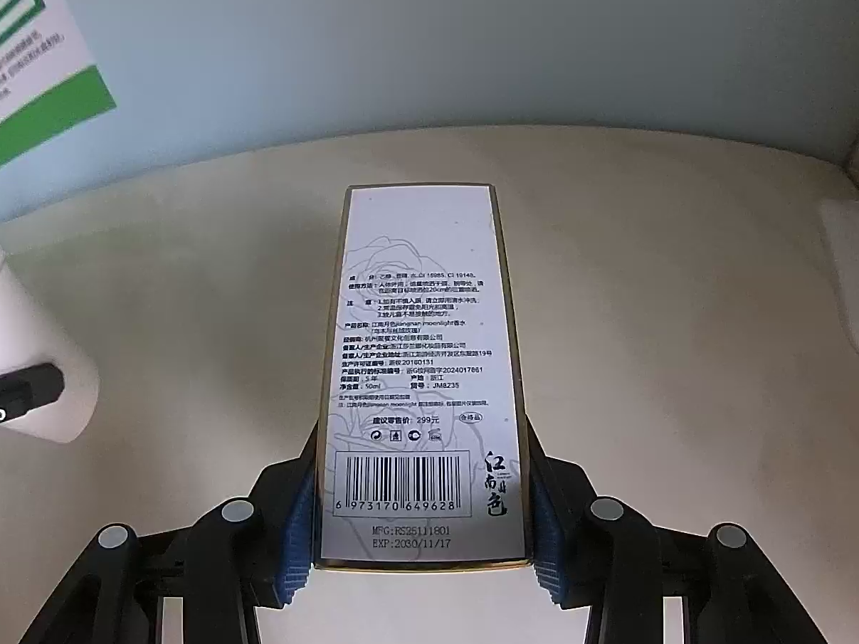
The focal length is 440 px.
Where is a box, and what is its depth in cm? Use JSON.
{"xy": [422, 433], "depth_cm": 9.1}
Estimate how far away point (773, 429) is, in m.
0.147
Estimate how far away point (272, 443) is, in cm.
17.5
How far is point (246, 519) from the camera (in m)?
0.069
